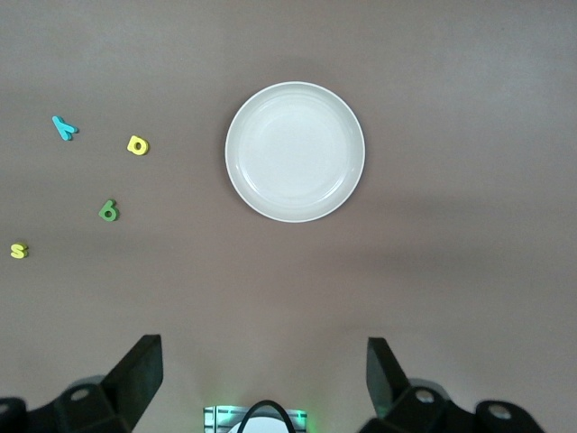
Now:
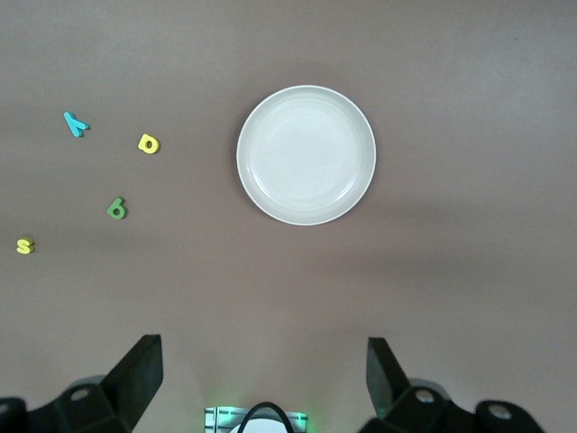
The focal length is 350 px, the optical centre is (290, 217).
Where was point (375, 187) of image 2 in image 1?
[366, 182]
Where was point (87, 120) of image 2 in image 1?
[76, 123]
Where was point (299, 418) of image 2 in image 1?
[299, 415]
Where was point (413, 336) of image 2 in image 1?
[409, 330]
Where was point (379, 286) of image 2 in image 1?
[373, 281]
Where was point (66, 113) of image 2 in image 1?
[54, 117]
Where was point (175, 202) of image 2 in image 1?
[166, 203]
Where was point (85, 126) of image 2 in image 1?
[73, 130]
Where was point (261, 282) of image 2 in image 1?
[255, 281]
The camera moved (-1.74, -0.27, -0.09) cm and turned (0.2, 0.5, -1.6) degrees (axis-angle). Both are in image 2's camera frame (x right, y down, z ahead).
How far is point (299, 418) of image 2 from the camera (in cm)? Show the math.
Match in image 1: (299, 415)
Lens distortion: small
Corrected for the turn = (299, 415) rotated by (-0.2, -0.5, 1.6) degrees = (290, 417)
Disparity in x = 290 - 299 = -9 px, too small to triangulate
Depth by eye ≈ 66.9 cm
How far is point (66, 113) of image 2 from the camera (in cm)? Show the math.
Match in image 1: (54, 117)
Lens distortion: small
Corrected for the turn = (54, 117) rotated by (-0.2, -0.5, 1.6) degrees = (53, 111)
Disparity in x = 53 - 66 = -13 px
Pixels from centre = 53 - 290 = -237 px
Depth = (focal length * move right - pixels from centre * move ahead) / disparity = (350 * (-1.74) - (-237) * (-0.09)) / (-13) = (-609 - 21.33) / (-13) = -630.33 / (-13) = 48.5 cm
